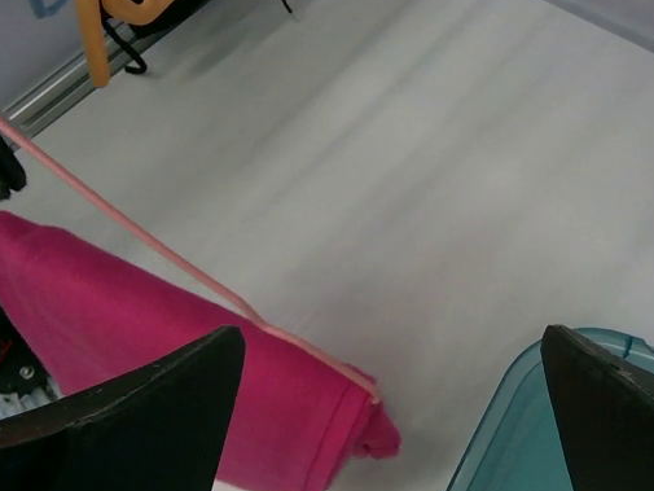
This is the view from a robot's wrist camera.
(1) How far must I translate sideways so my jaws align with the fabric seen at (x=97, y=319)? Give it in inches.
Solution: left: 6.5 in
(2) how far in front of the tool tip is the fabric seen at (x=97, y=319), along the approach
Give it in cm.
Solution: approx. 7.5 cm
